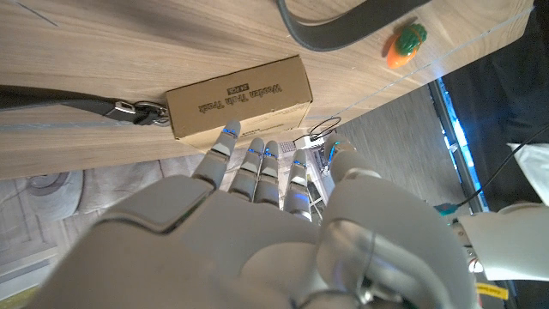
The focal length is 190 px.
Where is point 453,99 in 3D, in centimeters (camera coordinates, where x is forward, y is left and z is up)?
(155.7, -143.2, 46.9)

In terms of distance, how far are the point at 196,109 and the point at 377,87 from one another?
1.609 feet

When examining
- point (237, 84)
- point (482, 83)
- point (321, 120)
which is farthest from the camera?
point (482, 83)

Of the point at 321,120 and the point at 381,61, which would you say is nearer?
the point at 381,61

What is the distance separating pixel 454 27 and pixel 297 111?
327 millimetres

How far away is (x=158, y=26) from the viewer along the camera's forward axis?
17.6 cm

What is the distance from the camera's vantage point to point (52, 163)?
0.381m

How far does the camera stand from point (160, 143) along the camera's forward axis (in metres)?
0.455

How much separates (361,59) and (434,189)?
1.922m

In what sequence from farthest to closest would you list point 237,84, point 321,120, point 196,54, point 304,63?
point 321,120 → point 304,63 → point 237,84 → point 196,54

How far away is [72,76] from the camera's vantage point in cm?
20.0

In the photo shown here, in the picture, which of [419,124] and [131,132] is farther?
[419,124]

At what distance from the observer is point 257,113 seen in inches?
10.68

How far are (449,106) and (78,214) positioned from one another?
89.30 inches

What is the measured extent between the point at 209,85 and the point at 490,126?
2.094 meters

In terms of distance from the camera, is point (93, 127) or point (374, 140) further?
point (374, 140)

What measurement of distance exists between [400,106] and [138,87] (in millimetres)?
1970

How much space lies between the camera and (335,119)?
757 millimetres

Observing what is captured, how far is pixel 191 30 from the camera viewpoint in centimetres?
19.1

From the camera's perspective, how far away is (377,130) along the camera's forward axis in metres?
1.800

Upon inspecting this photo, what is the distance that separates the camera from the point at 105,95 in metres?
0.241

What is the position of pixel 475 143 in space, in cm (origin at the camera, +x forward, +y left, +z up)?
(152.0, -157.5, 12.9)

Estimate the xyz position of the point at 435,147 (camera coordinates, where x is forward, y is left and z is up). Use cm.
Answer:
(167.1, -137.9, 11.4)
